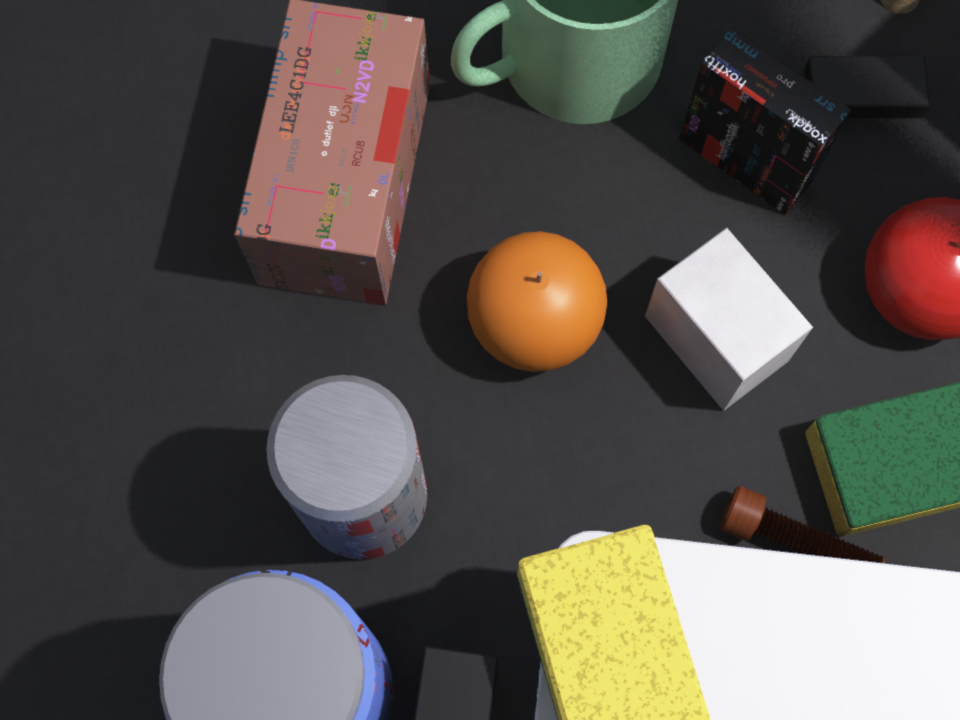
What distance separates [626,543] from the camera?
60.5 cm

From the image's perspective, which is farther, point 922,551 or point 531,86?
point 531,86

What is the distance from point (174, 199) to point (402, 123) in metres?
0.15

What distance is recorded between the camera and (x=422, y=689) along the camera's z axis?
0.63 m

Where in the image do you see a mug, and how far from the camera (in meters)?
(572, 53), 0.732 meters

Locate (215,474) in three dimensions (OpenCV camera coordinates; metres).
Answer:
(-0.138, 0.060, 0.754)

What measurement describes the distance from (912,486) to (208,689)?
358 millimetres

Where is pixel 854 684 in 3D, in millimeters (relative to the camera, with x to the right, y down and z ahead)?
(162, 141, 627)

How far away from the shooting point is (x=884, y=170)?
0.80 meters

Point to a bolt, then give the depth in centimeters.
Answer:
[784, 529], 72.6 centimeters

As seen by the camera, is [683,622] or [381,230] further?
[381,230]

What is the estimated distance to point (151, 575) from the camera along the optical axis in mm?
739

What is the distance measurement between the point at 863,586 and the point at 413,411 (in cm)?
25.0

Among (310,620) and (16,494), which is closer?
(310,620)

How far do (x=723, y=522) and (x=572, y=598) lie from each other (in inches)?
6.06

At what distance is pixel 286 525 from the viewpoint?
0.75m

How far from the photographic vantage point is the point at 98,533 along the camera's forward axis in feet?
2.44

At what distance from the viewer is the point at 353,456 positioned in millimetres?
631

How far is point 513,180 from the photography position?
798 millimetres
